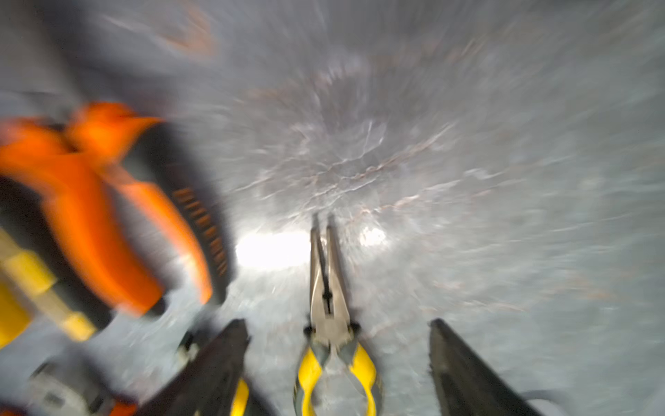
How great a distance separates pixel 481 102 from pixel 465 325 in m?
0.13

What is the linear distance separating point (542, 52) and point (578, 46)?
0.048 feet

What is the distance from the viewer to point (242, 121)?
98 millimetres

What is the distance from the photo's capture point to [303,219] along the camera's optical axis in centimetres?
11.8

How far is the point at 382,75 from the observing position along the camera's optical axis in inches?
3.71

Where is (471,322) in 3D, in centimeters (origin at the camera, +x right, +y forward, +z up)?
(9.1, 15.4, -7.4)

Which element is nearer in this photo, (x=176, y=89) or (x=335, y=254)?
(x=176, y=89)

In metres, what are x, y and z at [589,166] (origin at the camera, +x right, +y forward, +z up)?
(0.125, 0.114, 0.016)

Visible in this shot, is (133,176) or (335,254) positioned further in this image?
(335,254)

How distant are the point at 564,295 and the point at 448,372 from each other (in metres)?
0.13

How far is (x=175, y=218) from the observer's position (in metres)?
0.10

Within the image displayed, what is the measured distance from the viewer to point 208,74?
3.59 inches

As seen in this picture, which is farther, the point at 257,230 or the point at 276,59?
the point at 257,230

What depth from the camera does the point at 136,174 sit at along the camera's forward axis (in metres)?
0.09

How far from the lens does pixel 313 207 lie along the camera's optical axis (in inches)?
4.56

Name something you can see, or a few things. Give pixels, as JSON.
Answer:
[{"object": "yellow needle-nosed pliers", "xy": [329, 288]}]

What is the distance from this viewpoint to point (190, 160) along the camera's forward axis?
10.4 centimetres

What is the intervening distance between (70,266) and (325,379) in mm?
168
